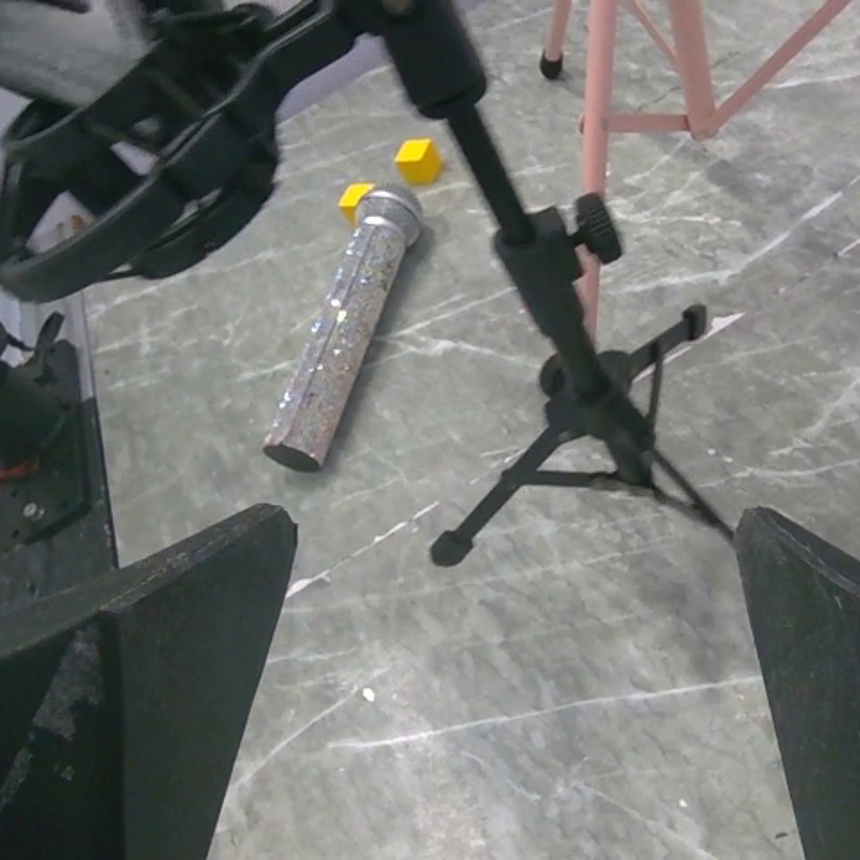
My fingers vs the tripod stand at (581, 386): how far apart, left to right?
20 mm to the right

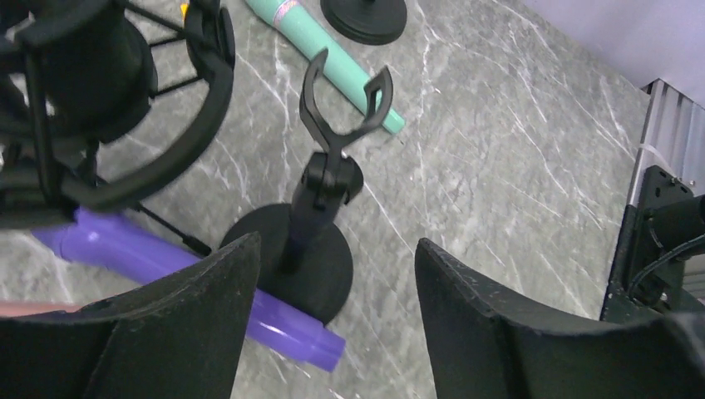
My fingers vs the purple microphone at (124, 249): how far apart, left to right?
150 mm to the left

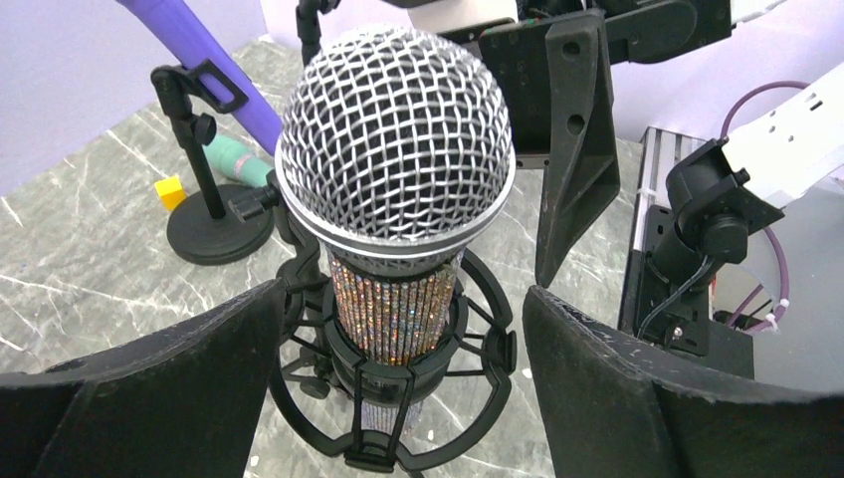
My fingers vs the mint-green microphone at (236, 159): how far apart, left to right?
219 mm to the left

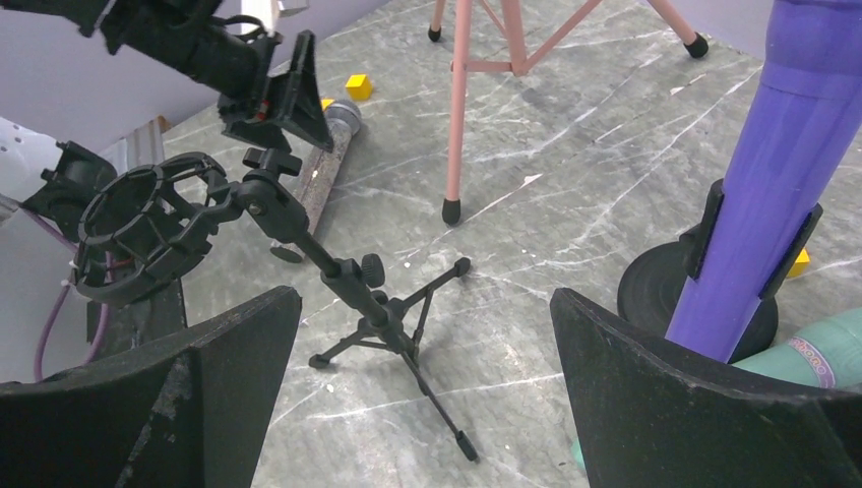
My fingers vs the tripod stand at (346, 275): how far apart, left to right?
50 mm to the left

